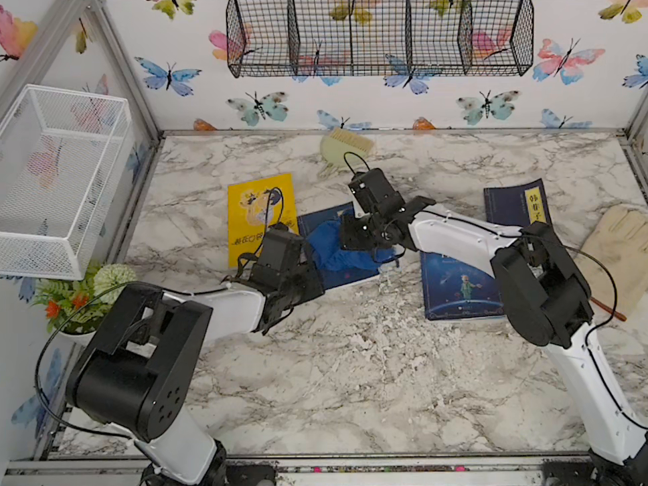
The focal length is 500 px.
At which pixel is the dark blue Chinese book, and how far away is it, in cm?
(305, 224), 105.0 cm
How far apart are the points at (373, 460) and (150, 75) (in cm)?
91.1
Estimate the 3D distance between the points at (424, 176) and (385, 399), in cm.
49.6
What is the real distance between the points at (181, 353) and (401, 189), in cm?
71.5
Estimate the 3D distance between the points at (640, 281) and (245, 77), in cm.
85.7
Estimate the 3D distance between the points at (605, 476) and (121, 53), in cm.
114.1
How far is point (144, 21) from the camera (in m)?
1.028
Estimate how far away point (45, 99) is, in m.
0.766
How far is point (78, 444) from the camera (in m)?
0.801
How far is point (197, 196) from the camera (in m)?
1.112
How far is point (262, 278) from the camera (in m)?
0.763
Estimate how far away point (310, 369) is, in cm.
87.5
